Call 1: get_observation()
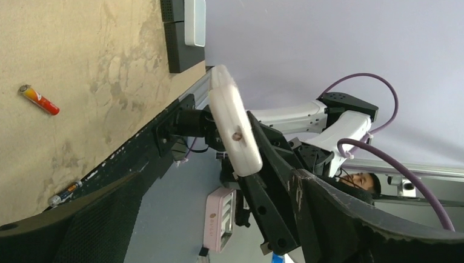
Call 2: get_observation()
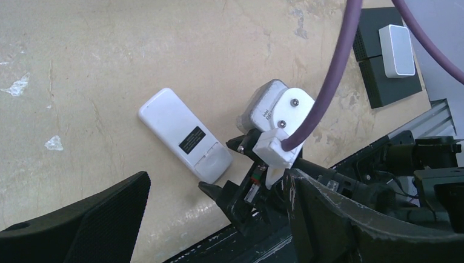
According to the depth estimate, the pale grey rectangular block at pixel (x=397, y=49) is 51.7 centimeters from the camera.
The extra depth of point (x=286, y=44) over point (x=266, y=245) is 6.2 centimeters.
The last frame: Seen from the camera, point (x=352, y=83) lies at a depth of 51.8 centimeters.
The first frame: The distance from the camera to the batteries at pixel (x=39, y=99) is 26.6 centimeters.
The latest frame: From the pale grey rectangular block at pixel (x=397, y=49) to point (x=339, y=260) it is 57.0 centimeters.
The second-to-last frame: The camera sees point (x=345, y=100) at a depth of 54.0 centimeters.
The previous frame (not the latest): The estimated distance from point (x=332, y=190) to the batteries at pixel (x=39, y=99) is 29.3 centimeters.
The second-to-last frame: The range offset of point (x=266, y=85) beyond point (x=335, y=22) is 12.5 centimeters.
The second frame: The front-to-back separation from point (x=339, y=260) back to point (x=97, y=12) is 24.2 centimeters.
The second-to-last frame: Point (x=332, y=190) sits 10.9 centimeters from the camera.
